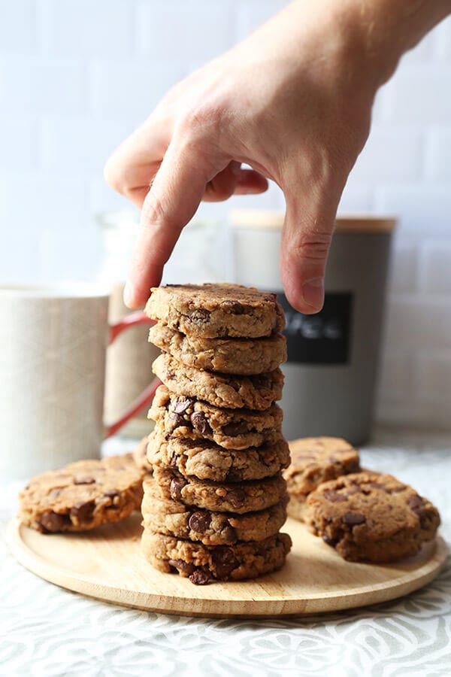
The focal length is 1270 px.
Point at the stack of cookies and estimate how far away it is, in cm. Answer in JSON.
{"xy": [216, 433], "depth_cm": 54.7}
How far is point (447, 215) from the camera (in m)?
0.903
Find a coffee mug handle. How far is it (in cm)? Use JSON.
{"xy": [149, 390], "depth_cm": 75.7}
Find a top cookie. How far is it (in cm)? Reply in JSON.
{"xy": [216, 310], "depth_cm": 53.9}
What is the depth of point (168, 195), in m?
0.585
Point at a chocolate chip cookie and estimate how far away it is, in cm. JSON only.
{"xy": [215, 557], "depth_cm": 55.7}
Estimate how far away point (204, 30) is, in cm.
88.4
